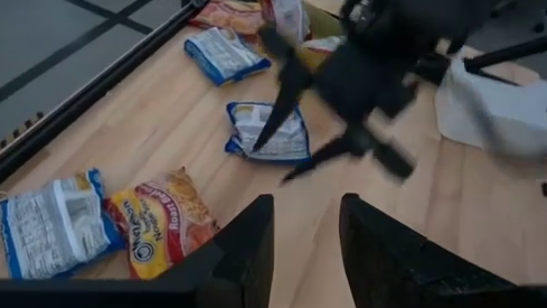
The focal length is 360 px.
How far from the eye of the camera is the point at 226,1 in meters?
0.75

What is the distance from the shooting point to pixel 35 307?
0.114 feet

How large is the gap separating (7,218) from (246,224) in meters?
0.43

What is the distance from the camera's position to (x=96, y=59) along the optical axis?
1.84 metres

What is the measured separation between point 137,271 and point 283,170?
24.2 cm

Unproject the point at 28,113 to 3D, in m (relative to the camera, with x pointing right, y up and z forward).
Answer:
(-1.058, 0.174, 1.564)

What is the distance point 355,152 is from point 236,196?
22.5 centimetres

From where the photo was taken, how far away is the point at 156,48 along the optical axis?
0.66 m

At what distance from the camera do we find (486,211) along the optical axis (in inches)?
21.63

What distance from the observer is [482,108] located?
1.906 feet

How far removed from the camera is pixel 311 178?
21.09 inches

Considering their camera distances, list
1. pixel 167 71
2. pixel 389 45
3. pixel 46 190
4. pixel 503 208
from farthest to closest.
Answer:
pixel 167 71 > pixel 503 208 > pixel 46 190 > pixel 389 45

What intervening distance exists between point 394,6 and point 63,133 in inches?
18.63

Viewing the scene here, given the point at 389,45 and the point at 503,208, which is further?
the point at 503,208

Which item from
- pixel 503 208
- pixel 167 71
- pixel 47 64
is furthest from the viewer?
pixel 47 64

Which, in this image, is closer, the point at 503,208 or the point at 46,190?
the point at 46,190

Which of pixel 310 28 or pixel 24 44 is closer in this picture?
pixel 310 28

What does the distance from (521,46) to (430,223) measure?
0.38 m

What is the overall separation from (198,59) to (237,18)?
148 millimetres

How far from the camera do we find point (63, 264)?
374 mm

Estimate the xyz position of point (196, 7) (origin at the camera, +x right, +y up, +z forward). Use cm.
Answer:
(-15.7, 29.9, 73.6)

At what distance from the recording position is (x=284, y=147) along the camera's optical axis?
523 mm

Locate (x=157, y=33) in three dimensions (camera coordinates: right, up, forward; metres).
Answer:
(-0.214, 0.223, 0.667)
